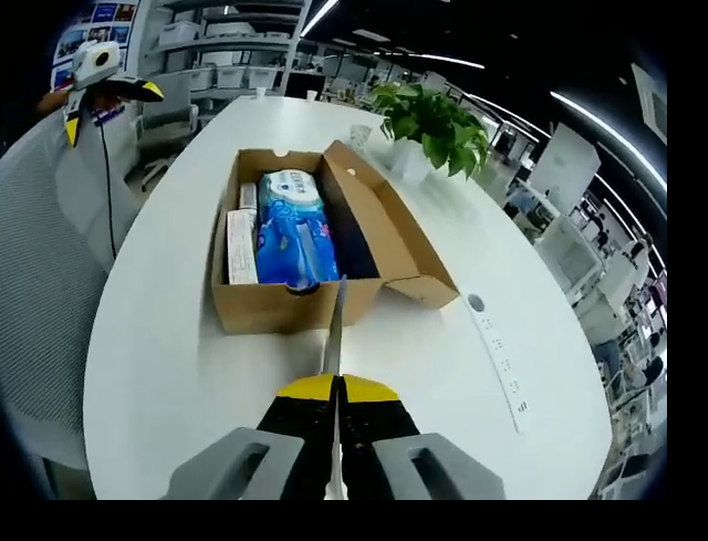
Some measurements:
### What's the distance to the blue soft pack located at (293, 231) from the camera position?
Estimated at 27.1 centimetres.

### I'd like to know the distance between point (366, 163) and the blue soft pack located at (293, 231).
Around 26.0 centimetres, point to point.

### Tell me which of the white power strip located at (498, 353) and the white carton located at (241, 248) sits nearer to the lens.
The white carton, it seems.

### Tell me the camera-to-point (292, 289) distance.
Approximately 19.1 centimetres.

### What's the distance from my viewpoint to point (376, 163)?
Roughly 69.5 centimetres.

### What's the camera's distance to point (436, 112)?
That's 47.7 centimetres.

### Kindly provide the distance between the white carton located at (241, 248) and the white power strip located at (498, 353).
41.3 centimetres or so.

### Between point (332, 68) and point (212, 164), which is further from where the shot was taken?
Point (332, 68) is the more distant one.

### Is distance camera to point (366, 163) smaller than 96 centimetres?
yes

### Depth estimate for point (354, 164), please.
It's about 44.1 centimetres away.

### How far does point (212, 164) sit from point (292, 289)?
Approximately 44.3 centimetres.

